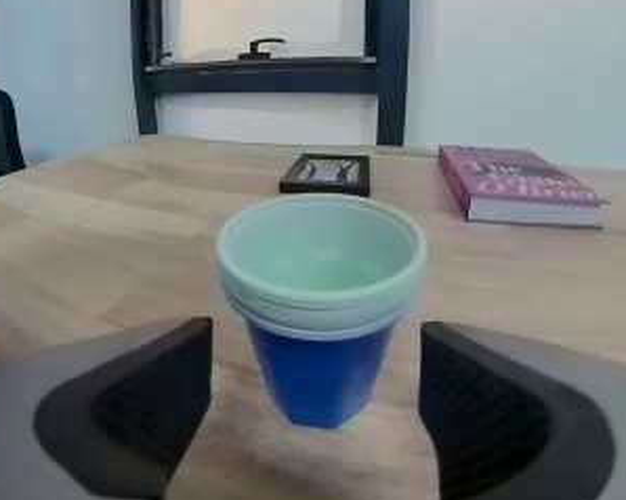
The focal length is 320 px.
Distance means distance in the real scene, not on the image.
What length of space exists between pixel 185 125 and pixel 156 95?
17.2 cm

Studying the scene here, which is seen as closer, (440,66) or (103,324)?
(103,324)

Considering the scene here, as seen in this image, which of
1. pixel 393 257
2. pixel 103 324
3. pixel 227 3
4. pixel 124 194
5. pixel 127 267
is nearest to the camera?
pixel 393 257

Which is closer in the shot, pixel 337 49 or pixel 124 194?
pixel 124 194

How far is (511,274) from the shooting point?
0.230m

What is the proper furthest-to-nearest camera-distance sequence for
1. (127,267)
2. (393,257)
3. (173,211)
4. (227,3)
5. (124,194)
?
(227,3) > (124,194) > (173,211) > (127,267) > (393,257)

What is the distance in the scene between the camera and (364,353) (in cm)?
10.4

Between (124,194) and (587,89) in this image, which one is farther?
(587,89)

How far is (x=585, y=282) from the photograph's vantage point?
0.691 ft

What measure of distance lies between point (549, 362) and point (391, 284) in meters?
0.045

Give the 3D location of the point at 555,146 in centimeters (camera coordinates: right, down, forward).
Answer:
(72.3, -26.8, 76.4)

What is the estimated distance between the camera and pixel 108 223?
311mm

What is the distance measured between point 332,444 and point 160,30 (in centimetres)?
128.3

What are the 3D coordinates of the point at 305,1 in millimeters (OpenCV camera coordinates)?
(-22, -737, 753)

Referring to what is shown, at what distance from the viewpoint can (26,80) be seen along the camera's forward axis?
2.689ft

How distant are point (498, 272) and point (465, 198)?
11.3 cm

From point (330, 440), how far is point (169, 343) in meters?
0.090

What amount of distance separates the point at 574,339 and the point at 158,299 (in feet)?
0.889

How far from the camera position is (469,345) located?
0.082 m

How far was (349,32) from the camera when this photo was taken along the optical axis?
2.539 ft

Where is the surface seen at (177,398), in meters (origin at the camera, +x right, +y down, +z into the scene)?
(-0.036, 0.041, 0.082)

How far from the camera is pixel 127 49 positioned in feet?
2.861

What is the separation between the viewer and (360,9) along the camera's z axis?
728 mm
